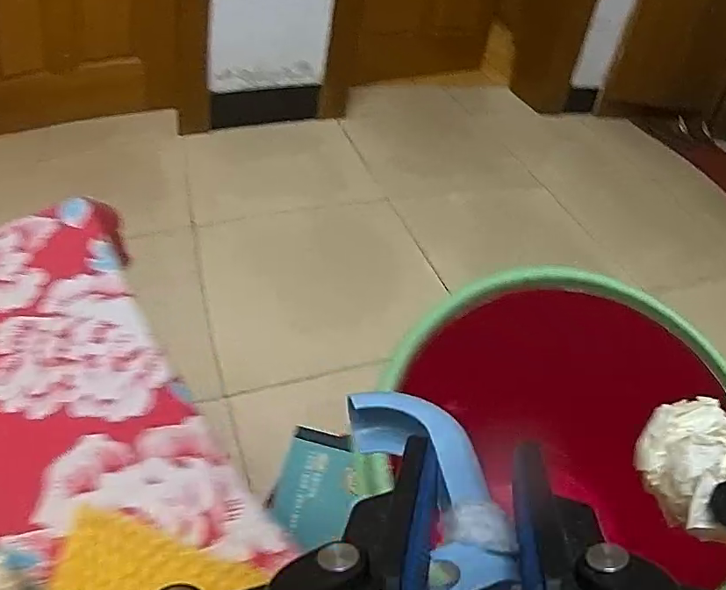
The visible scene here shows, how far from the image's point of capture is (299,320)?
1061mm

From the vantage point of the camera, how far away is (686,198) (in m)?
1.634

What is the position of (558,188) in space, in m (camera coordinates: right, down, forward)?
(0.582, -0.329, 1.539)

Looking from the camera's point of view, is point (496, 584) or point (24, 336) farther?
point (24, 336)

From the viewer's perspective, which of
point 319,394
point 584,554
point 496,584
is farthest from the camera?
point 319,394

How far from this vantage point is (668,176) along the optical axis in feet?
5.690

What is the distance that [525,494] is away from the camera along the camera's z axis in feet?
0.302

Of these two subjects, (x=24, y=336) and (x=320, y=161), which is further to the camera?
(x=320, y=161)

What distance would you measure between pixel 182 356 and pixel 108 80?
1111 millimetres

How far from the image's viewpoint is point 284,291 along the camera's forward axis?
111.4 cm

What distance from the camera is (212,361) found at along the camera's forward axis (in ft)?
3.189

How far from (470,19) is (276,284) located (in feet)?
5.093

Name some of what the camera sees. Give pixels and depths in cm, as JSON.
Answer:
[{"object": "teal carton", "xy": [319, 483], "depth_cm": 51.3}]

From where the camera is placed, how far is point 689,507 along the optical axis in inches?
6.44

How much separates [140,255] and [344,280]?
47.9 cm

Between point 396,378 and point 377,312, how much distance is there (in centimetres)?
79.5

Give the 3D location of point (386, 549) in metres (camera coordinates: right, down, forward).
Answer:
(0.002, 0.040, 0.079)

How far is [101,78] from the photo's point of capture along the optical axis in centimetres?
152.8
